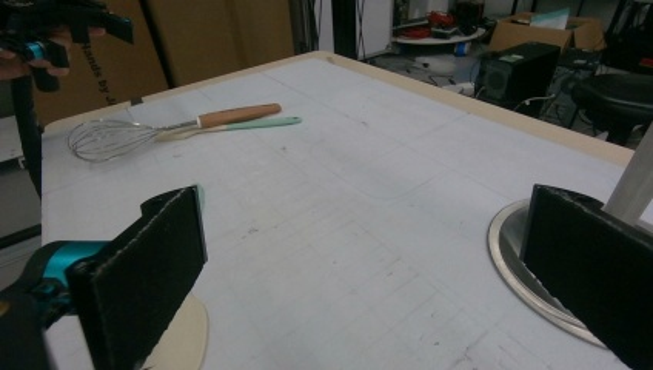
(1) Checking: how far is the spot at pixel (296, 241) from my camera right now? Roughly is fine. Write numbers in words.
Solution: Twenty-nine centimetres.
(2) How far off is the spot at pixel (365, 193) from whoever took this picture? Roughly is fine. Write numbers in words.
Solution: Thirty-four centimetres.
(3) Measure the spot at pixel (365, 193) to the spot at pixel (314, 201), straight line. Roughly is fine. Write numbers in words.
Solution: Five centimetres.
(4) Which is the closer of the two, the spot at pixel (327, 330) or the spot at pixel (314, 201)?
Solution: The spot at pixel (327, 330).
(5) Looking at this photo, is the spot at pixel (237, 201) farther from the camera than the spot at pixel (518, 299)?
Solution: Yes.
